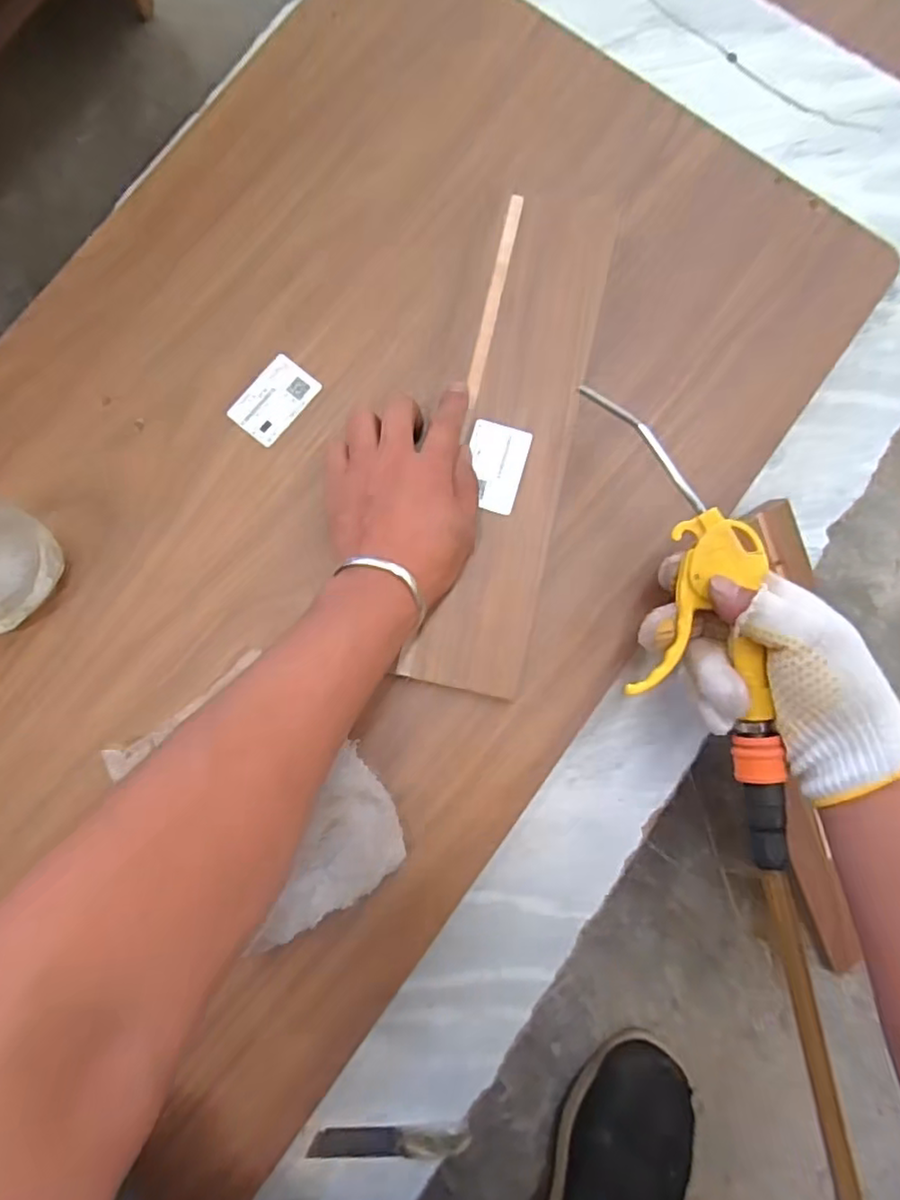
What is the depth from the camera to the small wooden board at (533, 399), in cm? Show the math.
Edges: (571, 205), (454, 690)
Actual size across the line of sight ≈ 34.7 cm
Size in the image = √((571 - 454)² + (690 - 205)²) = 499 px
Focal length ≈ 640 px
Depth = focal length · actual size / size in the image = 640 · 34.7 / 499 = 44.5 cm
